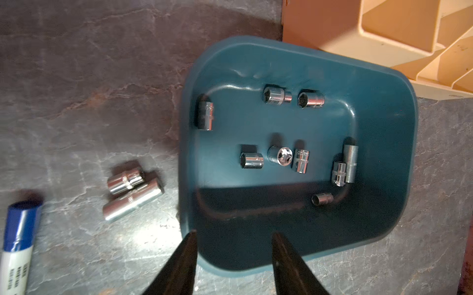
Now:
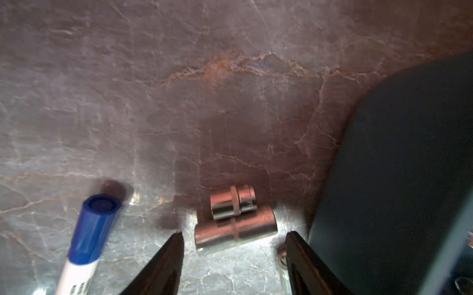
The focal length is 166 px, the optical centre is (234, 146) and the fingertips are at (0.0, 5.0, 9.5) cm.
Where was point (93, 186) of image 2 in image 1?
[17, 196]
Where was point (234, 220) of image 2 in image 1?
[130, 194]
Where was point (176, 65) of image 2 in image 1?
[65, 102]
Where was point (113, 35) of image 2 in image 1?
[13, 92]
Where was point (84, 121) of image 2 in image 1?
[1, 152]
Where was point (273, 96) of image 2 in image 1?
[140, 108]
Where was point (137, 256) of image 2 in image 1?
[66, 241]
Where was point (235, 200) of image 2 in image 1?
[125, 180]
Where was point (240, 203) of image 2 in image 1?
[130, 180]
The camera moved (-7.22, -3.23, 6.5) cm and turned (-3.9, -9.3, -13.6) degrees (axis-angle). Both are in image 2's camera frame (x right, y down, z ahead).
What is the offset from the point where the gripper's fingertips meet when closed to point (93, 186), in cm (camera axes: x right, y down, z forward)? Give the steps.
In image 1: (17, 196)
Lens distortion: small
Corrected for the turn = (17, 196) rotated by (3.9, 9.3, 13.6) degrees = (76, 137)
Parallax in y = 137 − 186 = -49 px
Pixels from centre = 137 − 146 = -9 px
Depth = (focal length × move down − pixels from centre × move ahead) ÷ parallax = (166 × (-3.23) − (-9) × 6.5) ÷ (-49) = (-536.18 − (-58.5)) ÷ (-49) = -477.68 ÷ (-49) = 9.7 cm
Right of the camera ≈ -8.2 cm
Down from the camera ≈ 2.2 cm
Offset = (right, down, depth) − fingertips = (-8.2, 2.2, 9.7) − (0.0, 5.0, 9.5) = (-8.2, -2.8, 0.2) cm
Is that point where the fingertips would close? no
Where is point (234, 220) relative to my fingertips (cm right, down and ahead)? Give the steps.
In image 1: (130, 194)
Lens distortion: small
Corrected for the turn = (130, 194) rotated by (3.9, 9.3, 13.6) degrees = (159, 158)
Parallax in x = 159 − 234 = -75 px
Pixels from centre = 159 − 234 = -75 px
Depth = (focal length × move right − pixels from centre × move ahead) ÷ parallax = (166 × (-7.22) − (-75) × 6.5) ÷ (-75) = (-1198.52 − (-487.5)) ÷ (-75) = -711.02 ÷ (-75) = 9.5 cm
Right of the camera ≈ 0.0 cm
Down from the camera ≈ 4.0 cm
Offset = (right, down, depth) − fingertips = (0.0, 4.0, 9.5) − (0.0, 5.0, 9.5) = (0.0, -1.0, 0.0) cm
Is that point where the fingertips would close? yes
